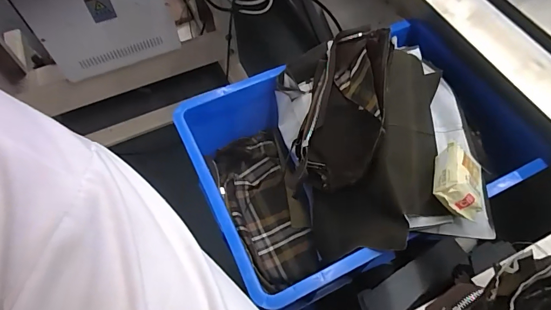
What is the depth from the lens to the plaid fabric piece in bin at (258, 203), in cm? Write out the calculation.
Edges: (235, 140), (296, 282)
Actual size across the view ≈ 28.6 cm
Size in the image = √((296 - 235)² + (282 - 140)²) = 155 px
Focal length ≈ 370 px
Depth = focal length × actual size / size in the image = 370 × 28.6 / 155 = 68.3 cm
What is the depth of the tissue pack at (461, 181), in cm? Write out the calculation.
Edges: (456, 143), (456, 214)
Actual size across the view ≈ 10.0 cm
Size in the image = 214 - 143 = 71 px
Depth = focal length × actual size / size in the image = 370 × 10.0 / 71 = 52.1 cm
